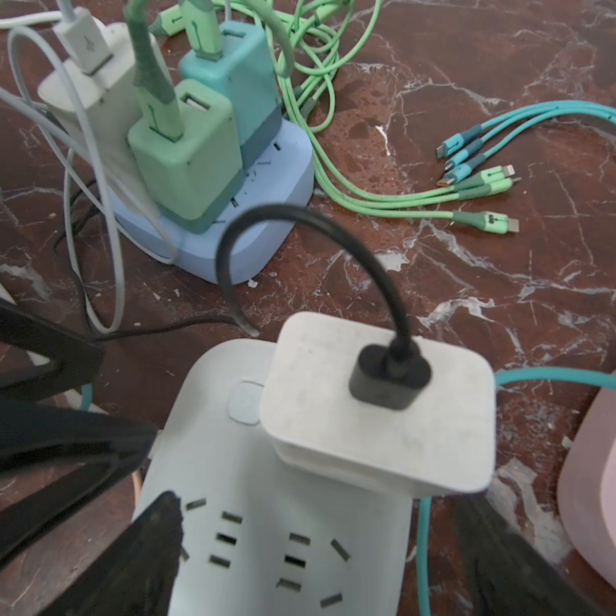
An arm moving in from the image's right side grabs the first object it reaches horizontally. Which is it, the pink power strip at pixel <607, 453> or the pale blue power strip at pixel <295, 171>?

the pink power strip

If a right-to-left scan line sweeps across the photo, does it pass the gripper before or after the pink power strip at pixel <607, 453>?

after

